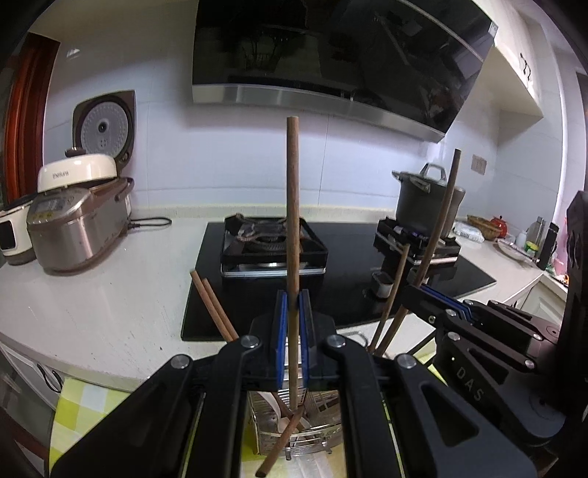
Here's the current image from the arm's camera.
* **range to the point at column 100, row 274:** 361 mm.
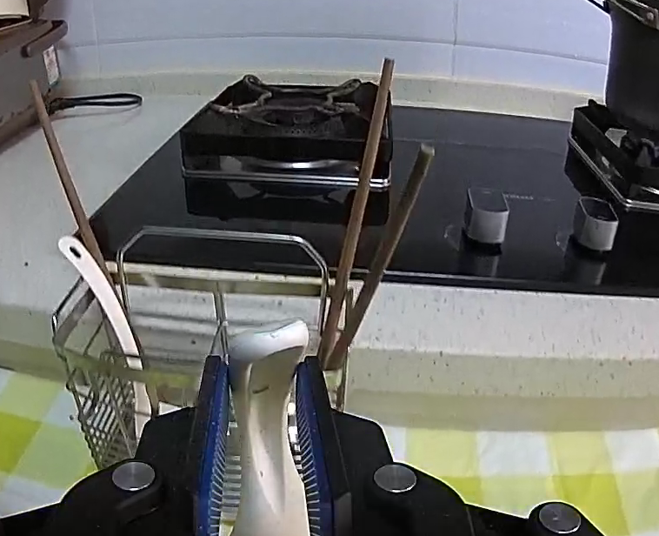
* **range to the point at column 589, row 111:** 632 mm.
